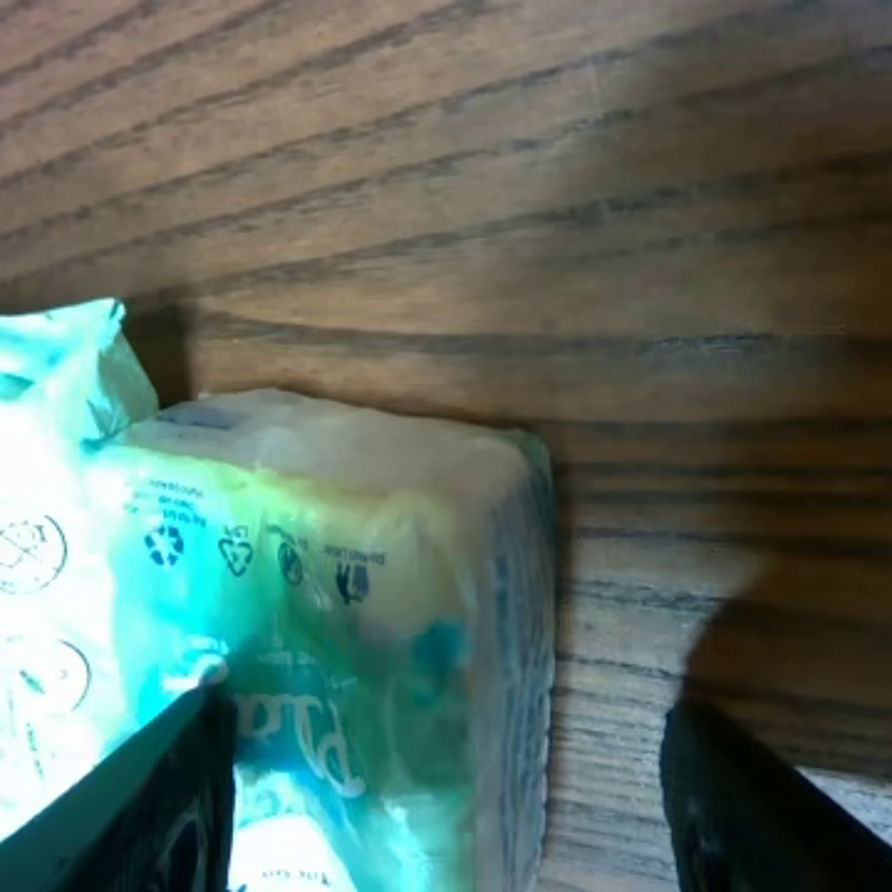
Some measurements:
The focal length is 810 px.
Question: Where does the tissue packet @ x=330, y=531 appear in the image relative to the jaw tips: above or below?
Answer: above

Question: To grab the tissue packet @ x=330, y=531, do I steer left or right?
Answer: left

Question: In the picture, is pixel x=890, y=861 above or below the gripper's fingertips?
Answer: below

